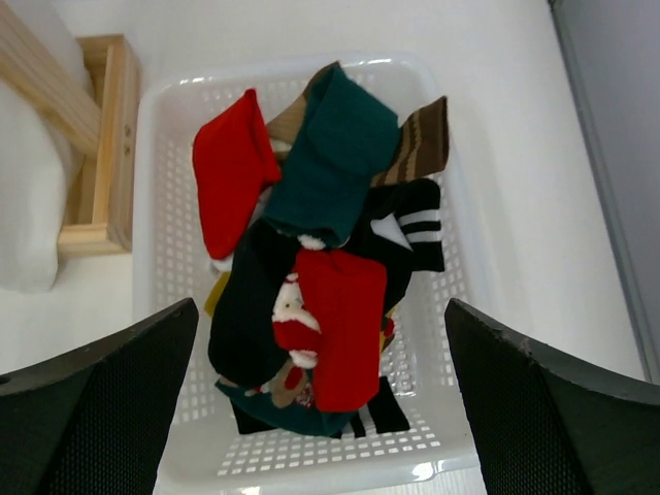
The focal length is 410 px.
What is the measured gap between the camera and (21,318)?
15.89 inches

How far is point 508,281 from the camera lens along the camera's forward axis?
417 mm

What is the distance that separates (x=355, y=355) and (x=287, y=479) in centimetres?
9.5

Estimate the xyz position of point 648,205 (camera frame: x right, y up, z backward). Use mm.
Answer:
(342, 48, -429)

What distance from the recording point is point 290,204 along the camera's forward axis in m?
0.335

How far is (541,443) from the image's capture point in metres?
0.084

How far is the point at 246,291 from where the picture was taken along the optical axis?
32.3 cm

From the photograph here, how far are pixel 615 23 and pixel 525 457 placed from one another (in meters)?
0.562

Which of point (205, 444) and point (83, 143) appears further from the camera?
point (83, 143)

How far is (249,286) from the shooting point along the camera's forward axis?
1.060ft

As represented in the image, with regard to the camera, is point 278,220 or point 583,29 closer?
point 278,220

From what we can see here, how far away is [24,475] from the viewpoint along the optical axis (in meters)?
0.066

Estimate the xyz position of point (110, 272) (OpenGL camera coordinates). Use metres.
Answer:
(-0.228, -0.023, -0.417)

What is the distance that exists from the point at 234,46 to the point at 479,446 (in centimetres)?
51.4

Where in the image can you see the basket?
[155,186]

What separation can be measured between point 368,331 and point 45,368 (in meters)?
0.231

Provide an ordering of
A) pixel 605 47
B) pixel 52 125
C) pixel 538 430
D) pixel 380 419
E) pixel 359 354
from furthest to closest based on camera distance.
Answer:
pixel 605 47
pixel 52 125
pixel 380 419
pixel 359 354
pixel 538 430

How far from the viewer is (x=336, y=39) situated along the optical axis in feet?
1.638
